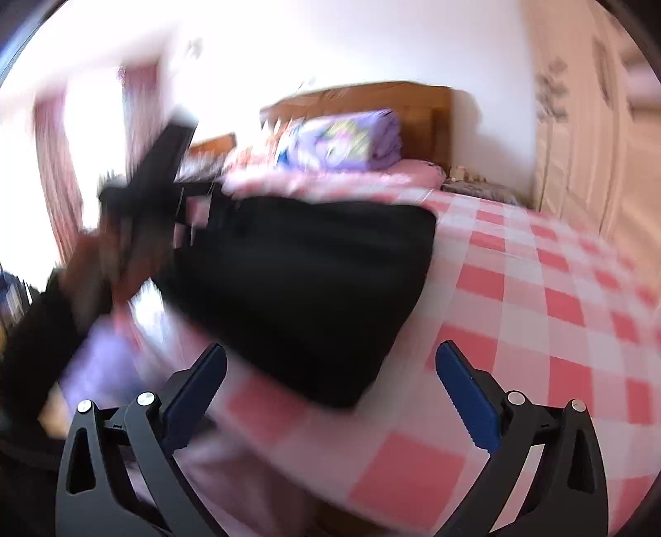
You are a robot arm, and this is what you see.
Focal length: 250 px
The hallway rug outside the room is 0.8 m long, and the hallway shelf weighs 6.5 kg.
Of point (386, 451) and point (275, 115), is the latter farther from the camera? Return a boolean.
True
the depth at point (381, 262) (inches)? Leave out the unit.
9.5
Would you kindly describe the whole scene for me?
This is a bedroom with a bed covered in red and white checks, with a folded purple item near its headboard and pale cupboard doors on the right. A dark piece of fabric is held up over the bed by a black gripper-like device on the left, where someone's hand is also visible. Curtains hang beside a bright window in the background.
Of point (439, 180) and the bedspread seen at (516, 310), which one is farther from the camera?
point (439, 180)
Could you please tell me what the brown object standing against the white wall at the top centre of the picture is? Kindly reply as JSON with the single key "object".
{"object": "wooden headboard"}
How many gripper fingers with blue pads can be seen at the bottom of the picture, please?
There are two gripper fingers with blue pads.
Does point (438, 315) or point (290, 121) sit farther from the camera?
point (290, 121)
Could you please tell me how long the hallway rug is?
The hallway rug is 0.8 m long.
